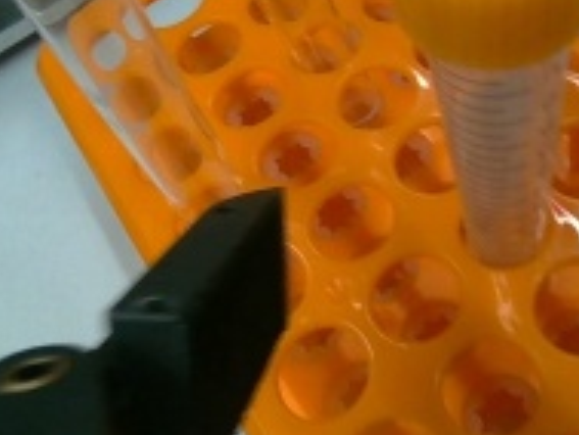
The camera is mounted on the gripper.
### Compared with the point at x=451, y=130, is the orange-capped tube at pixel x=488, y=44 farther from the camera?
nope

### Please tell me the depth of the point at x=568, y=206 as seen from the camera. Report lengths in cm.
12.4 cm

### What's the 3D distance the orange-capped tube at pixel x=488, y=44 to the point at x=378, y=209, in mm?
86 mm

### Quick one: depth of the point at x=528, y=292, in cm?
12.1 cm

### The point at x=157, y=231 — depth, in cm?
15.6 cm

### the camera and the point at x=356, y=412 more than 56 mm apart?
yep

